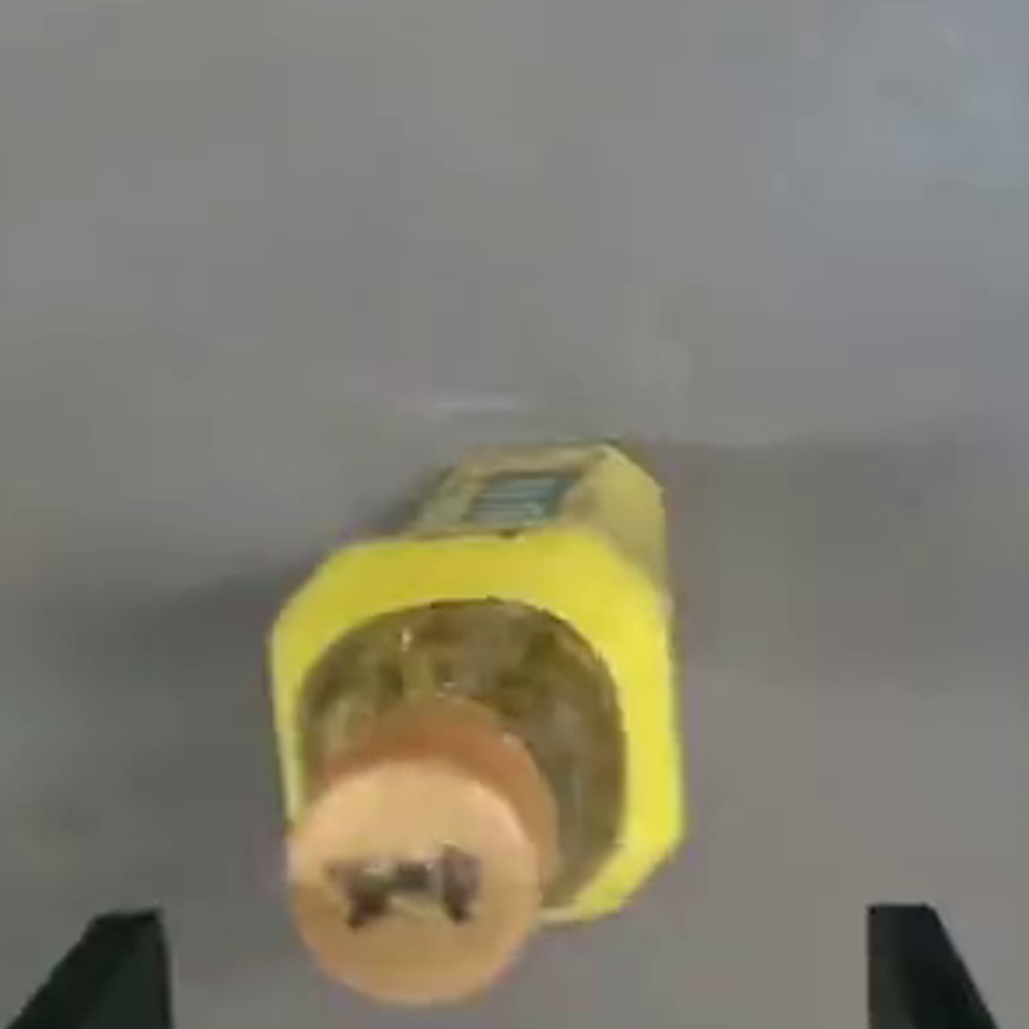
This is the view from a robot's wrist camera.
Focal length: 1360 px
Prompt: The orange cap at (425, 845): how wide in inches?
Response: 1.3 inches

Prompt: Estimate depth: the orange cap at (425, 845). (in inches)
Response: 5.9 inches

